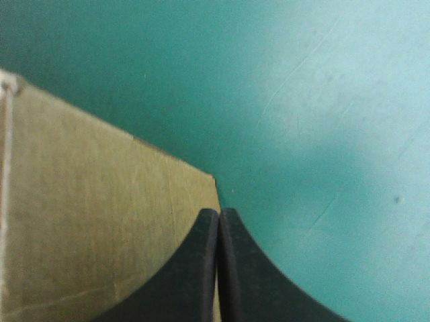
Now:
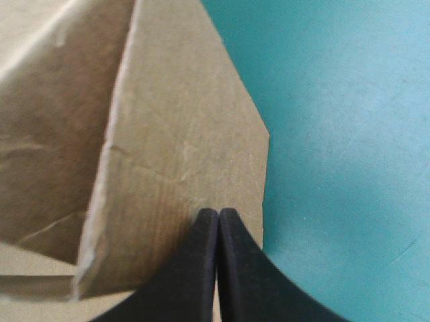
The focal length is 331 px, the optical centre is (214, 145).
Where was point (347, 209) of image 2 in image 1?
[271, 178]
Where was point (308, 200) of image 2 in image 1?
[235, 175]
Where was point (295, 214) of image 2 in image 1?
[224, 191]
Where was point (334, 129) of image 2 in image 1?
[250, 100]
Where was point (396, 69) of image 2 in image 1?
[299, 30]
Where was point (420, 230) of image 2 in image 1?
[341, 188]
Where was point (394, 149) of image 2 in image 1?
[307, 112]
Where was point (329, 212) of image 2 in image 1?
[255, 184]
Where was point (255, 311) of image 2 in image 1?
on the gripper
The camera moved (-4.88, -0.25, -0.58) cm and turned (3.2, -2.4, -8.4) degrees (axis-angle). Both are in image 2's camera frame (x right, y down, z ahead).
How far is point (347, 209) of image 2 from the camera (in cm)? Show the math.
Match in image 1: (271, 178)
Lens distortion: small
With the camera's turn undone = (271, 178) rotated by (-3.2, 2.4, 8.4) degrees = (279, 206)
Shift in x = 279 - 347 = -68 px
Pixels from centre = 279 - 214 = 65 px
Depth = (focal length · move right - pixels from centre · move ahead) / shift = (331 · (-4.88) - 65 · (-0.58)) / (-68) = (-1615.28 - (-37.7)) / (-68) = -1577.58 / (-68) = 23.2 cm
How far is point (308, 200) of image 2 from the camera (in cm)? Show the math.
Match in image 1: (235, 175)
Lens distortion: small
With the camera's turn undone = (235, 175) rotated by (-3.2, 2.4, 8.4) degrees = (243, 198)
Shift in x = 243 - 308 = -65 px
Pixels from centre = 243 - 214 = 29 px
Depth = (focal length · move right - pixels from centre · move ahead) / shift = (331 · (-4.88) - 29 · (-0.58)) / (-65) = (-1615.28 - (-16.82)) / (-65) = -1598.46 / (-65) = 24.6 cm
